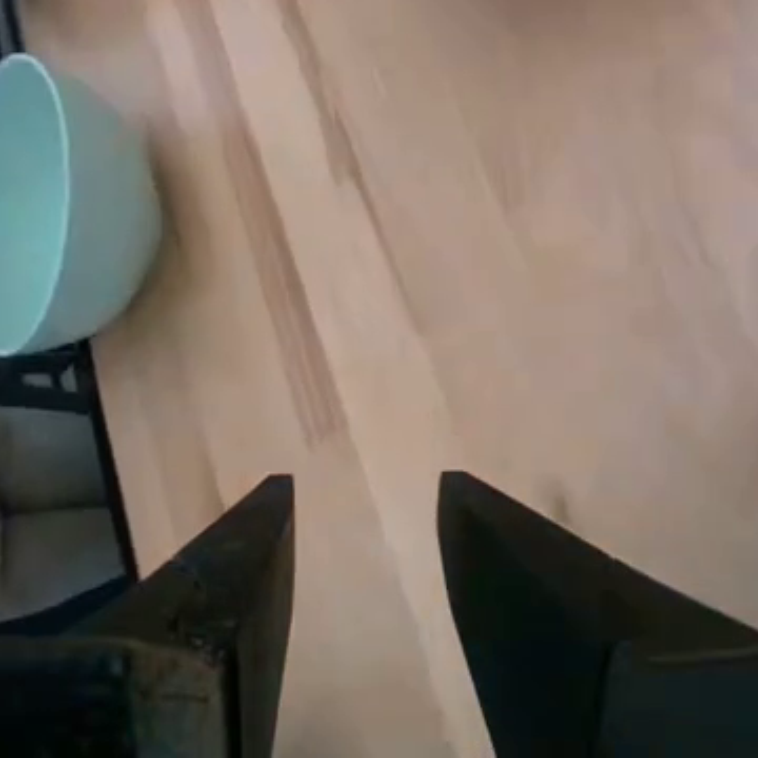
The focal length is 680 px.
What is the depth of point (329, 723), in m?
0.29
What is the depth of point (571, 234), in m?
0.21
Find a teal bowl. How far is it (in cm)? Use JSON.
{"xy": [30, 135], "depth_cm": 36.7}
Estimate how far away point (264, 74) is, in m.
0.32
